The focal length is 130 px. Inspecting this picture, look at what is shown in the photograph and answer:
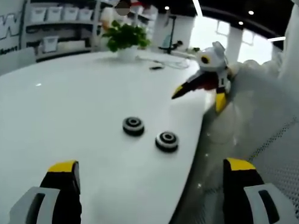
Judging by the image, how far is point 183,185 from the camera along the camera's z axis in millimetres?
165

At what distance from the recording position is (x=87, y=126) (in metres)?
0.242

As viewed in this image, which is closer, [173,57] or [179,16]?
[173,57]

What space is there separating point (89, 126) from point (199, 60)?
32.1 cm

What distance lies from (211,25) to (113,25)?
180.35 inches

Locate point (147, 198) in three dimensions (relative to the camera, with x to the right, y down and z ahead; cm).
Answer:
(-0.2, 11.6, 14.3)

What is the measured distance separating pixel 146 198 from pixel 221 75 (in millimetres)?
326

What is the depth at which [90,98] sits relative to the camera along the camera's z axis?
13.44 inches

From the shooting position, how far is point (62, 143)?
190 millimetres

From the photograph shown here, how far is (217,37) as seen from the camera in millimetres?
3649

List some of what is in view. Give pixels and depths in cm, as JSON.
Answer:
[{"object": "potted plant", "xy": [126, 38], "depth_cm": 75.7}]

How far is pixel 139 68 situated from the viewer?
724 millimetres

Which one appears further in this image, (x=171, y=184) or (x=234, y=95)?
(x=234, y=95)

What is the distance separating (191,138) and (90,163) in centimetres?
20.1

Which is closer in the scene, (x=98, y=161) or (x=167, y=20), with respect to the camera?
(x=98, y=161)

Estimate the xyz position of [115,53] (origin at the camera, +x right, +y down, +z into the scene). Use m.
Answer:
(-0.363, -0.619, 1.237)

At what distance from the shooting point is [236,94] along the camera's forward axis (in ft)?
0.859

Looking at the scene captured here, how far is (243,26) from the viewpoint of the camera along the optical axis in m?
2.982
